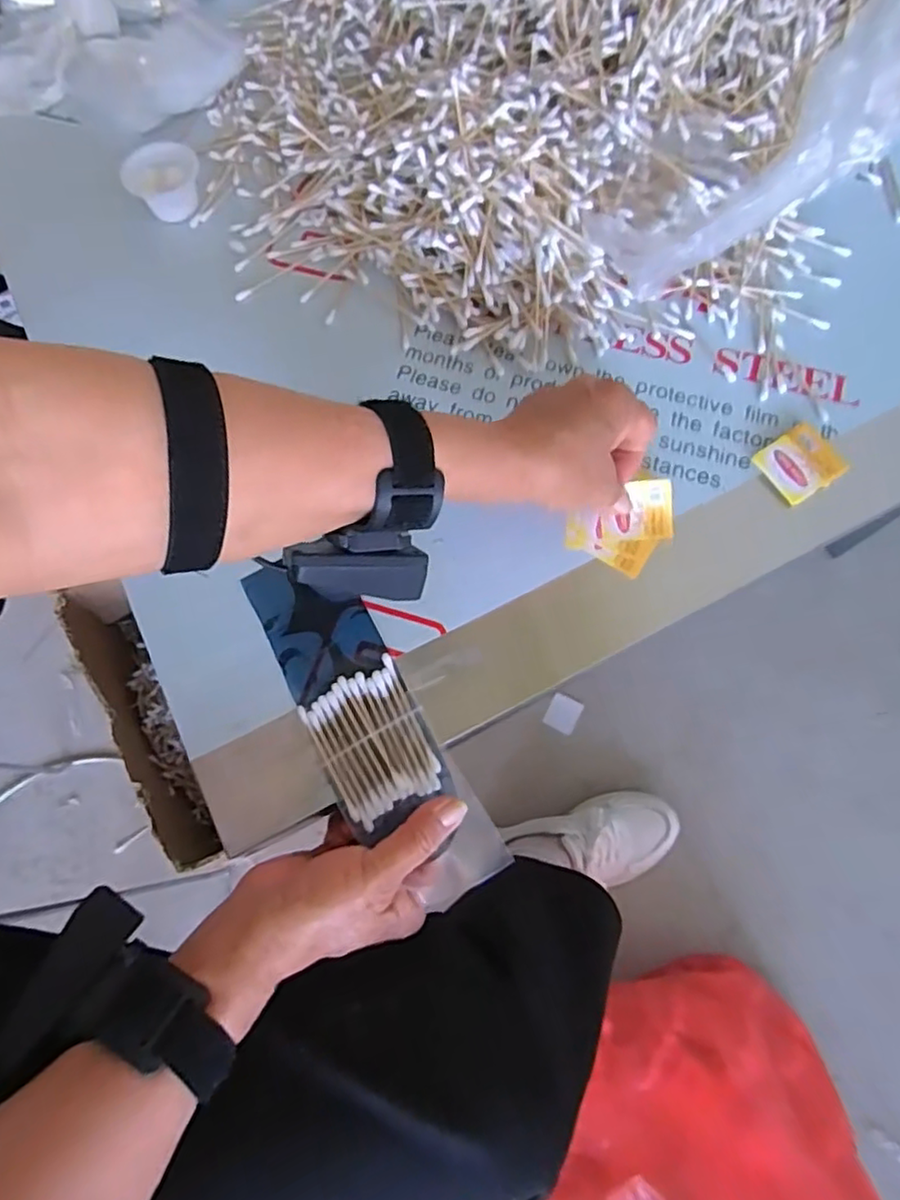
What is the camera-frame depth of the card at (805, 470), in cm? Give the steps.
Edges: (771, 487), (828, 440)
True size across the view ≈ 4.7 cm
Size in the image = sqrt((828 - 771)^2 + (487 - 440)^2) = 74 px
Focal length ≈ 640 px
Depth = focal length * true size / size in the image = 640 * 4.7 / 74 = 40.6 cm
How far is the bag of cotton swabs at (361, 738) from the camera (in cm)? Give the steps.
Edges: (267, 563), (464, 896)
True size across the view ≈ 22.0 cm
Size in the image = sqrt((464 - 267)^2 + (896 - 563)^2) = 387 px
Depth = focal length * true size / size in the image = 640 * 22.0 / 387 = 36.4 cm
